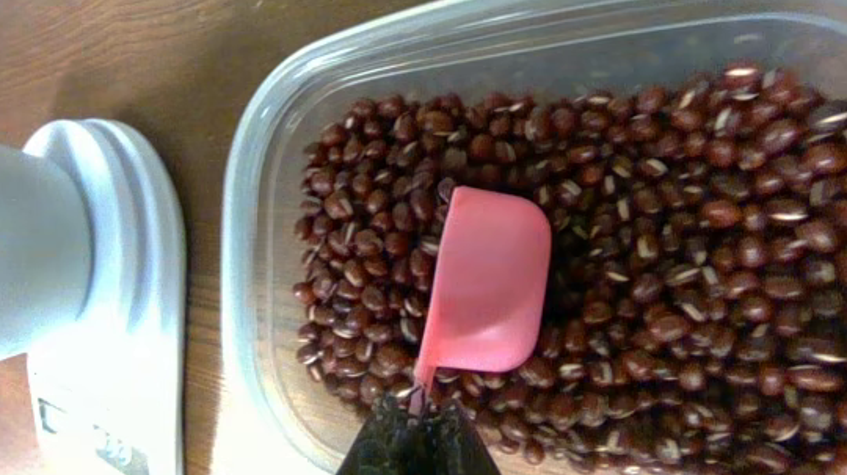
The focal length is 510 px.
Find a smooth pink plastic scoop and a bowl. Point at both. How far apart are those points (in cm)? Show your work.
Smooth pink plastic scoop: at (487, 303), depth ~ 11.6 cm
Bowl: at (538, 33), depth ~ 10.7 cm
Difference across the image ~ 5.9 cm
Depth difference = 11.6 - 10.7 = 0.9 cm
Total distance = sqrt(difference across the image**2 + depth difference**2) = sqrt(5.9**2 + 0.9**2) = 6.0 cm
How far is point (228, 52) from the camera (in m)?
0.261
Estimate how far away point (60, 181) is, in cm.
25.3
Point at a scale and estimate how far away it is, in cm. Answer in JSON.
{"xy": [107, 364], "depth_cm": 27.7}
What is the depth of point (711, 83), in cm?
10.7
